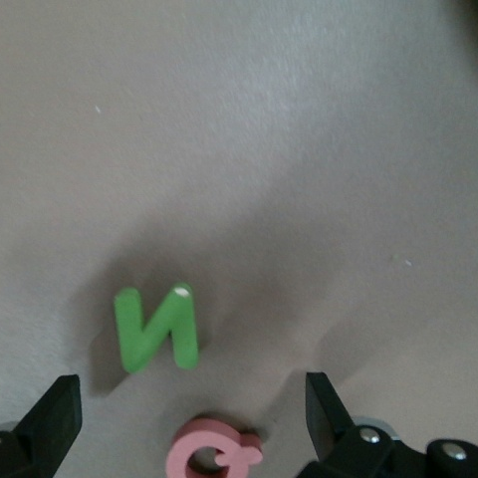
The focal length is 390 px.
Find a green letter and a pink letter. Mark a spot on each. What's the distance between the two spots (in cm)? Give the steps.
Green letter: at (139, 339), depth ≈ 14.8 cm
Pink letter: at (239, 452), depth ≈ 15.3 cm
Offset across the image ≈ 6.0 cm
Depth offset = 15.3 − 14.8 = 0.5 cm
Total distance = √(offset across the image² + depth offset²) = √(6.0² + 0.5²) = 6.0 cm
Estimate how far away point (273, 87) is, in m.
0.143
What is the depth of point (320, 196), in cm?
14.8
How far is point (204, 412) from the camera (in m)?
0.158
